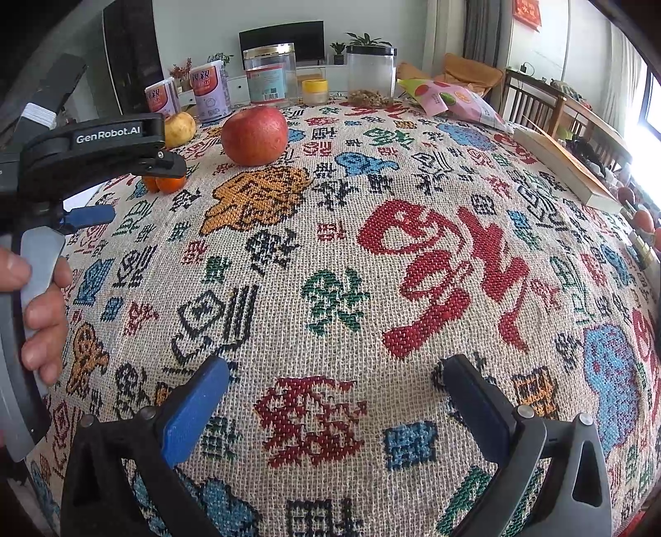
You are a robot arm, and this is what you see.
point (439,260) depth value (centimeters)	14.5
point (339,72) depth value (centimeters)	185.7
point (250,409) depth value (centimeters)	9.7
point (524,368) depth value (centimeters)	10.1
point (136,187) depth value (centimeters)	22.9
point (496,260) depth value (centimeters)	14.5
